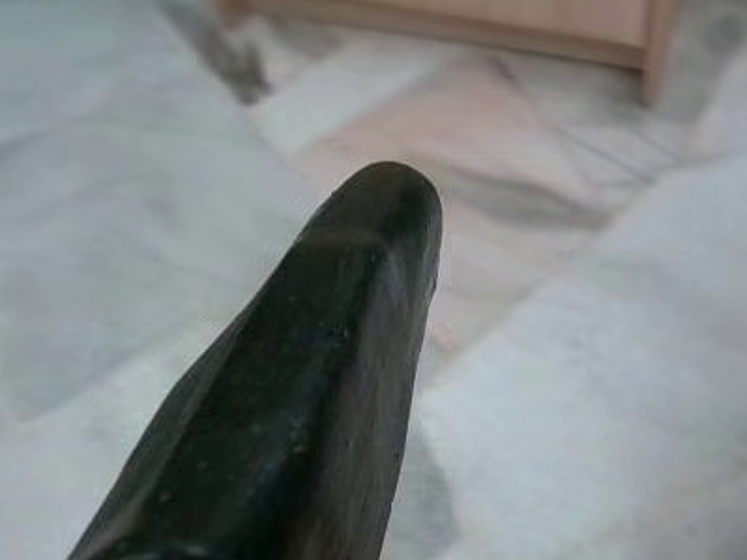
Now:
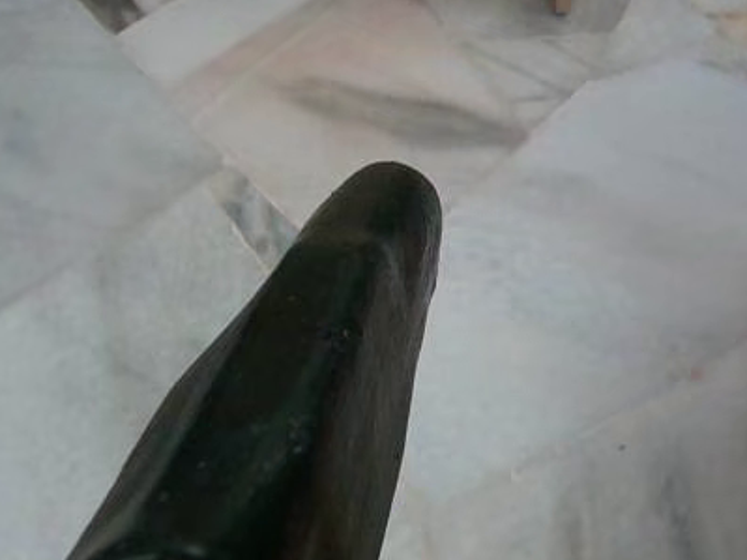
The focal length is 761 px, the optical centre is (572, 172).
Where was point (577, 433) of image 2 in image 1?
[648, 513]
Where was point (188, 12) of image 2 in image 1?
[309, 89]
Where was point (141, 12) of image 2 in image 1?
[268, 88]
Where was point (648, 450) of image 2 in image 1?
[716, 536]
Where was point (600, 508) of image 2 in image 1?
out of view
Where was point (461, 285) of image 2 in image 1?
[544, 360]
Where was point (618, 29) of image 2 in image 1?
[701, 120]
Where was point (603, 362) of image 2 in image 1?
[676, 445]
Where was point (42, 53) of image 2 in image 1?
[182, 122]
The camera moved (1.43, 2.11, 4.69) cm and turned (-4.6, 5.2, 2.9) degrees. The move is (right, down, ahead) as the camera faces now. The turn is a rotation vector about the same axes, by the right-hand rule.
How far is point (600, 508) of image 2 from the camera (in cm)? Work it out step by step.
Match in image 1: out of view, so can't triangulate
Depth by eye ≈ 55.7 cm
